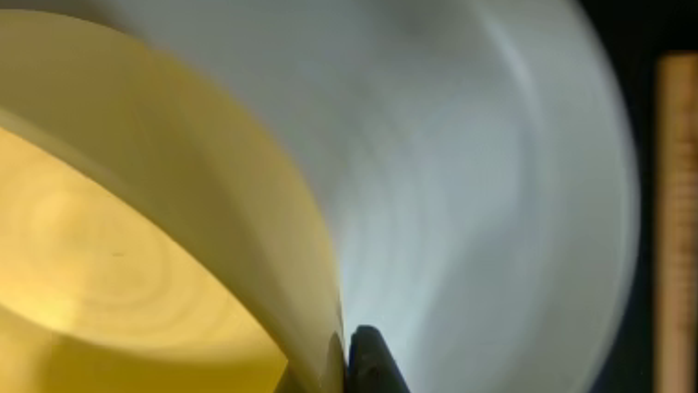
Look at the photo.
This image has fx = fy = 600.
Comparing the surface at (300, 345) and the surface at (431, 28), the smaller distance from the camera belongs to the surface at (300, 345).
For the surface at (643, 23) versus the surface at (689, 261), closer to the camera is the surface at (643, 23).
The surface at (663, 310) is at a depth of 165 mm.
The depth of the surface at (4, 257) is 139 mm.
